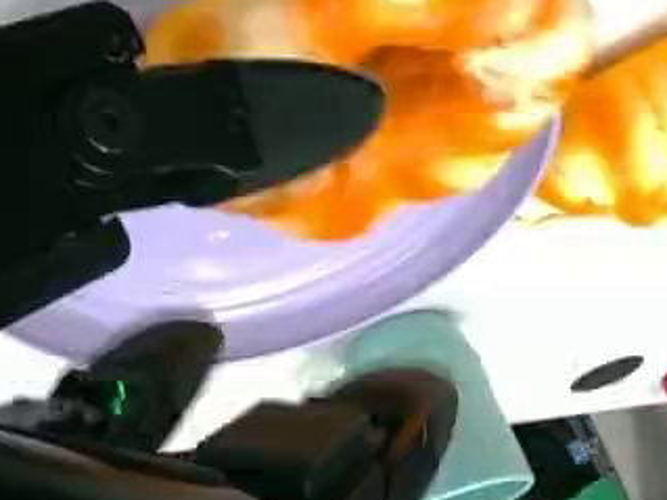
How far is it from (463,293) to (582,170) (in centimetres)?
13.3

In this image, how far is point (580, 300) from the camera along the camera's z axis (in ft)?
1.60

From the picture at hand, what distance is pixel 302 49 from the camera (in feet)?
0.58

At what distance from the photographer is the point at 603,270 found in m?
0.46

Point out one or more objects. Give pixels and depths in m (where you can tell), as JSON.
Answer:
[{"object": "plate", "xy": [258, 283], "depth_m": 0.317}, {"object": "mug", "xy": [465, 419]}, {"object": "ring bread", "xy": [444, 51]}]

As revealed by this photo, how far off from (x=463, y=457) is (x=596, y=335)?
0.675 ft

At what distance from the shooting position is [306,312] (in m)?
0.33

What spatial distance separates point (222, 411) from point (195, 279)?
0.17 m

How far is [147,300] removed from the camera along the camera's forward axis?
29.9cm

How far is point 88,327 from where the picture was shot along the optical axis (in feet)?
0.94

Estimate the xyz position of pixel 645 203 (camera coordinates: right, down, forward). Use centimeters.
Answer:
(12.0, -1.7, 32.3)

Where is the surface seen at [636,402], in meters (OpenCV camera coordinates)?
(0.271, 0.138, 0.737)

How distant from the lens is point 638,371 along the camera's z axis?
651mm

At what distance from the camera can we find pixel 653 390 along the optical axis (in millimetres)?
719
